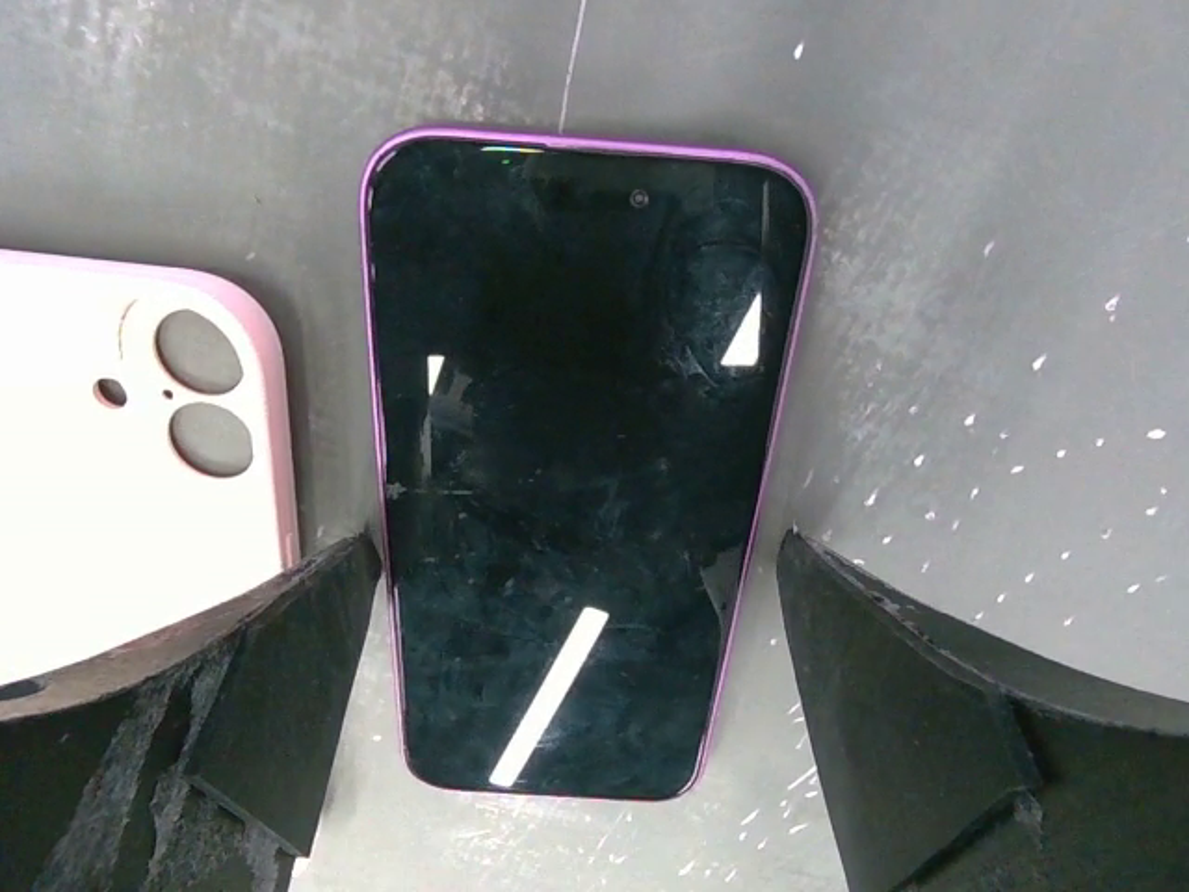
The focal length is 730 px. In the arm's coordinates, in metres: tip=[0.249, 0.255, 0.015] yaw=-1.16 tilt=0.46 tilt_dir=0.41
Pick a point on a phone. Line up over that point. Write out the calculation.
Phone: at (587, 456)
Where the gripper would land: (576, 550)
Offset right in the picture: about 0.002 m
Offset up in the picture: about 0.025 m
Picture right, in the arm's axes = (cos(yaw), sin(yaw)) = (cos(-1.16), sin(-1.16)) = (0.399, -0.917)
Picture up, in the arm's axes = (-sin(yaw), cos(yaw)) = (0.917, 0.399)
Move = offset right * picture right + offset up * picture up = 0.002 * (0.399, -0.917) + 0.025 * (0.917, 0.399) = (0.024, 0.008) m
New position = tip + move = (0.249, 0.255) + (0.024, 0.008) = (0.273, 0.263) m
Distance to move = sqrt(0.024^2 + 0.008^2) = 0.025 m
Lined up before moving (within 0.02 m)? 0.025 >= 0.02, so no
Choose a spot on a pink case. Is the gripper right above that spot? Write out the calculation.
Pink case: at (130, 465)
Where the gripper would land: (576, 550)
Offset right in the picture: about -0.087 m
Offset up in the picture: about 0.018 m
Picture right, in the arm's axes = (cos(yaw), sin(yaw)) = (cos(-1.16), sin(-1.16)) = (0.399, -0.917)
Picture up, in the arm's axes = (-sin(yaw), cos(yaw)) = (0.917, 0.399)
Move = offset right * picture right + offset up * picture up = -0.087 * (0.399, -0.917) + 0.018 * (0.917, 0.399) = (-0.018, 0.087) m
New position = tip + move = (0.249, 0.255) + (-0.018, 0.087) = (0.231, 0.342) m
Distance to move = sqrt((-0.018)^2 + 0.087^2) = 0.089 m
Lined up (within 0.02 m)? 0.089 >= 0.02, so no
